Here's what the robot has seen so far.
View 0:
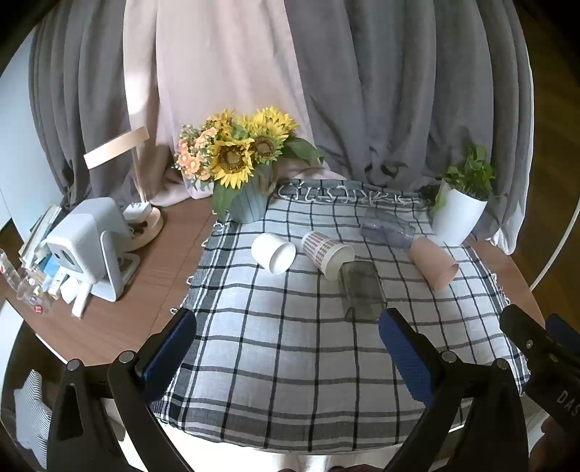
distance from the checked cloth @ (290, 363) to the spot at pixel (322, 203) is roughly 17 inches
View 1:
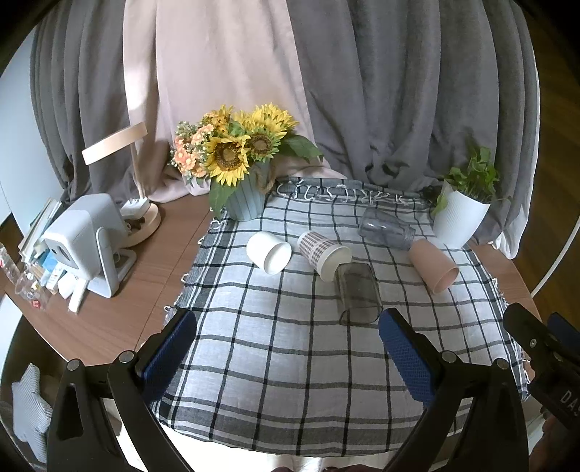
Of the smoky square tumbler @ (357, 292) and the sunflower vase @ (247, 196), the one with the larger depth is the sunflower vase.
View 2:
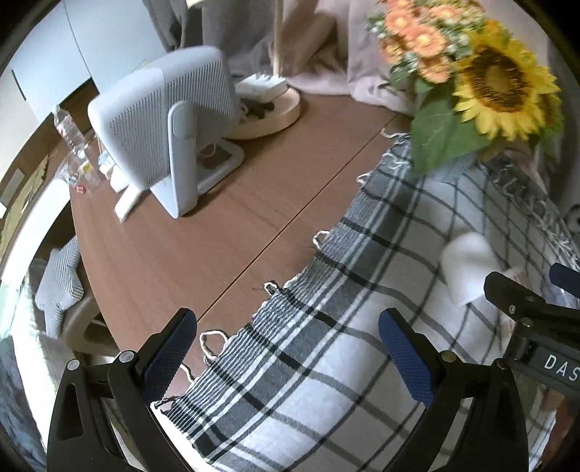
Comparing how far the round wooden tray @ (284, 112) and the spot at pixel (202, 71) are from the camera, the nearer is the spot at pixel (202, 71).
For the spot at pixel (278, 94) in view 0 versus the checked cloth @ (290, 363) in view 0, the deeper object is the spot at pixel (278, 94) in view 0.
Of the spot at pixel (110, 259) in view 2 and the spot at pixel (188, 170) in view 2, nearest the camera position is the spot at pixel (188, 170) in view 2.
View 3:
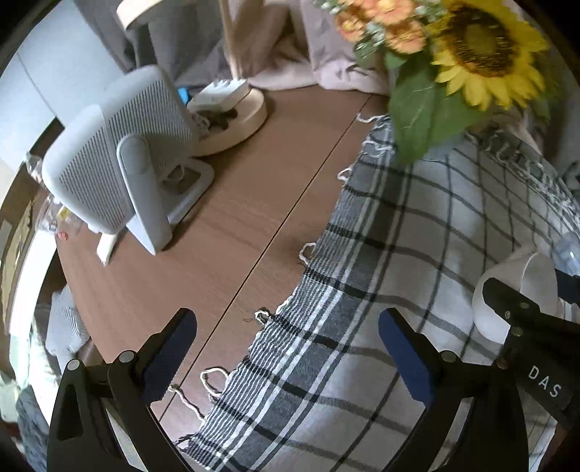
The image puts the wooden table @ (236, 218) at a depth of 10 inches.
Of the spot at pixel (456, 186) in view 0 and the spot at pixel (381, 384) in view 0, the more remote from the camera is the spot at pixel (456, 186) in view 0.
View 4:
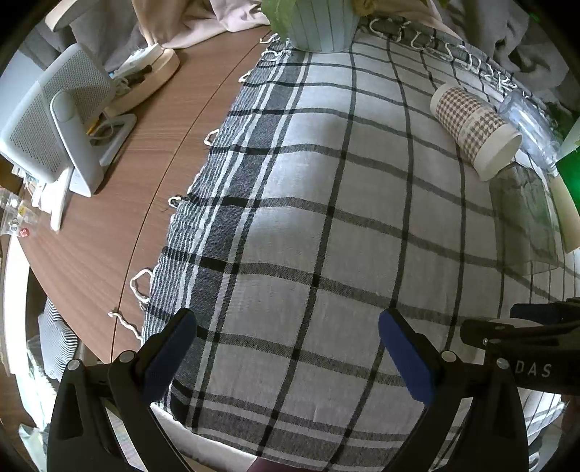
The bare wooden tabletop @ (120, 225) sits 7 inches from the camera.
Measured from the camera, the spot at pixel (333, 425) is 5 inches away.
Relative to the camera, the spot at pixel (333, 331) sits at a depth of 6 inches.
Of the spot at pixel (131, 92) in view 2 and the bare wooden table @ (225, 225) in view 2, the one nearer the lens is the spot at pixel (131, 92) in view 2.
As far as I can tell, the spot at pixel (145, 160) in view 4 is 8 inches from the camera.
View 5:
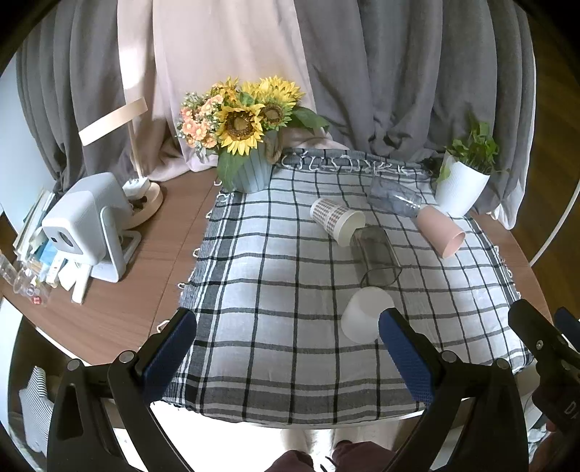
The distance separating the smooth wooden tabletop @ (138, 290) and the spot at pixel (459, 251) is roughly 26 inches.
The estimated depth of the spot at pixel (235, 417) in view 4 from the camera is 5 inches.
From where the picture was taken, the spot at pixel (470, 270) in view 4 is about 5 inches away.
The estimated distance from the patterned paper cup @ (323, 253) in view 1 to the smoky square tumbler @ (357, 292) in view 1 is 4 inches.
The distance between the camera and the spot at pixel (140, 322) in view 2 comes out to 8 inches.
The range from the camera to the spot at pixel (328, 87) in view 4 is 8 inches.
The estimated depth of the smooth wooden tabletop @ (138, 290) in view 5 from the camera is 13 inches.
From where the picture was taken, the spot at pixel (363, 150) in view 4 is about 7 inches away.
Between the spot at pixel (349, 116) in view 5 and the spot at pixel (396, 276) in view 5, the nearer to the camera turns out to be the spot at pixel (396, 276) in view 5.
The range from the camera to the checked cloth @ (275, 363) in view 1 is 11 inches.
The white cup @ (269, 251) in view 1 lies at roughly 15 inches from the camera.
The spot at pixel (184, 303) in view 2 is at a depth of 9 inches.
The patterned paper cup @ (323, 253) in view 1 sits 14 inches from the camera.
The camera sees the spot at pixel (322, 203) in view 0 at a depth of 24 inches.
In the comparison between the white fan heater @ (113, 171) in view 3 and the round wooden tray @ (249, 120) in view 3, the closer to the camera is the white fan heater.
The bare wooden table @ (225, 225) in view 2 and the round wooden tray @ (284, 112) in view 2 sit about 8 inches from each other.
